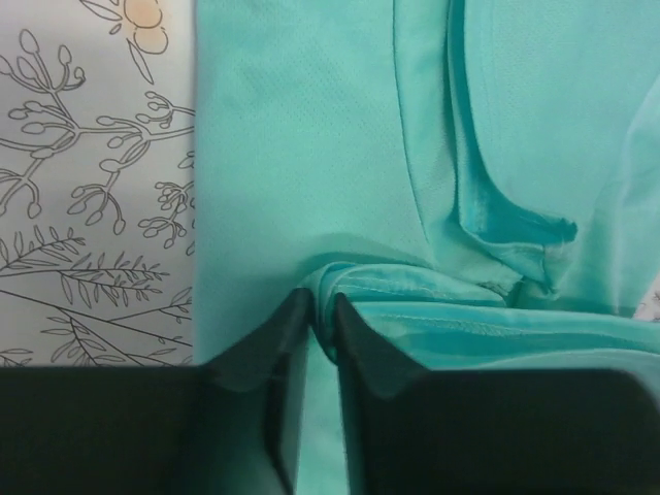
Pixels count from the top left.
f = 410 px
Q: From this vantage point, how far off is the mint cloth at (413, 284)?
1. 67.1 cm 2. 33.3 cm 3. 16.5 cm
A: 3. 16.5 cm
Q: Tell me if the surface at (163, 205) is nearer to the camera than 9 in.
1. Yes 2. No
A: 1. Yes
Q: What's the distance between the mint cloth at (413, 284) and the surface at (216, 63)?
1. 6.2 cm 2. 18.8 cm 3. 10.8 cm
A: 3. 10.8 cm
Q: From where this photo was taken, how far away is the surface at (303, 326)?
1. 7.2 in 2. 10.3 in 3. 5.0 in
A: 3. 5.0 in
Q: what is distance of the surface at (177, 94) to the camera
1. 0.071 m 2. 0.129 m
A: 2. 0.129 m
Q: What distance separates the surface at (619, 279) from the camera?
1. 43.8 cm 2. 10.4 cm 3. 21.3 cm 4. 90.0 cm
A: 3. 21.3 cm
